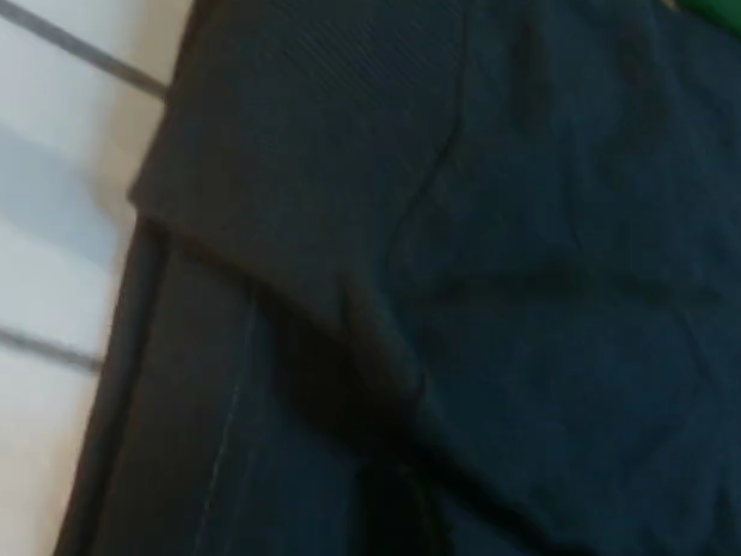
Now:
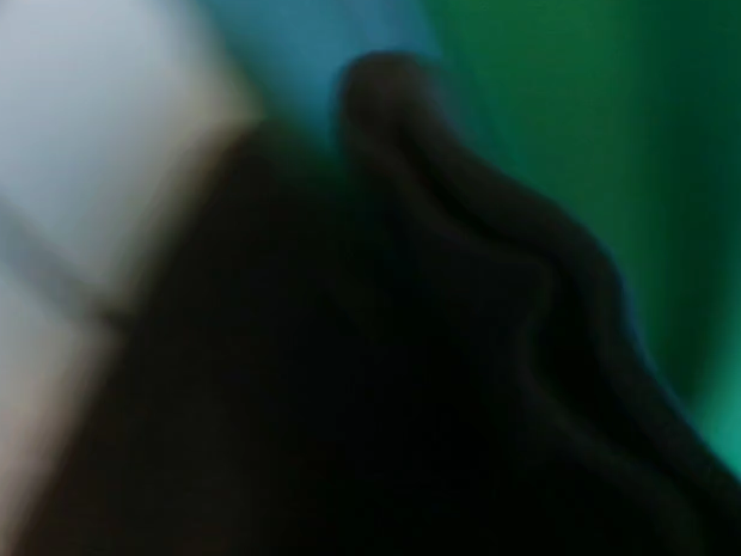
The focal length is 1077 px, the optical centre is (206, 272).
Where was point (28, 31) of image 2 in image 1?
out of view
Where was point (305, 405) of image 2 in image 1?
[370, 135]
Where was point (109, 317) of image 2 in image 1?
[179, 93]
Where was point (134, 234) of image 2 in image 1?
[185, 22]
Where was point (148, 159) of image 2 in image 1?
out of view
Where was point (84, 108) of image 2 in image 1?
out of view
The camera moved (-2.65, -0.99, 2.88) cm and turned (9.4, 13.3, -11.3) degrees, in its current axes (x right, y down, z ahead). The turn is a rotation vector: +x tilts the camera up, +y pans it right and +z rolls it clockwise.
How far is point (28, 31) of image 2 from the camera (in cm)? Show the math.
Same point in image 1: out of view, so can't triangulate
Estimated depth ≈ 11.4 cm
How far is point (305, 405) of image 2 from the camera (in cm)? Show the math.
Same point in image 1: (370, 135)
Lens distortion: small
With the camera's turn undone = (370, 135) rotated by (-9.4, -13.3, 11.3) degrees = (125, 322)
Parallax in x = 125 - 305 = -180 px
Pixels from centre = 125 - 206 = -81 px
Depth = (focal length × move right - pixels from centre × move ahead) / parallax = (1077 × (-2.65) - (-81) × 2.88) / (-180) = (-2854.05 - (-233.28)) / (-180) = -2620.77 / (-180) = 14.6 cm
